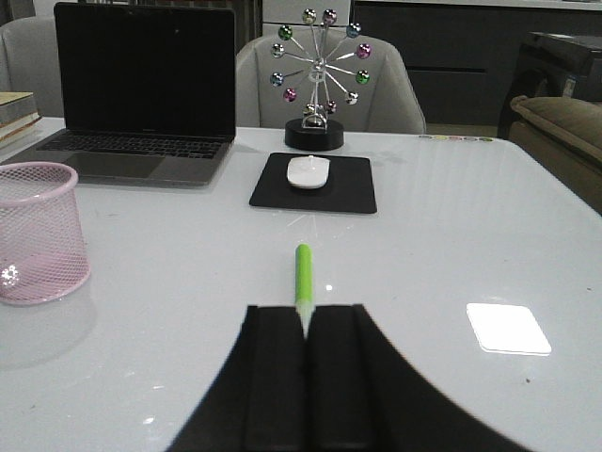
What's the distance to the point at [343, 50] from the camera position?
Estimated at 103.6 cm.
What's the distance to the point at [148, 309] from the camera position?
Estimated at 40.0 cm.
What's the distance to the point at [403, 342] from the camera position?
Estimated at 37.5 cm.
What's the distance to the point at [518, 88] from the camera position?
Estimated at 202.2 cm.
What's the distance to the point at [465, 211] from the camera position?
Estimated at 59.4 cm.
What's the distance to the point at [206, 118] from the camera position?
Estimated at 80.5 cm.
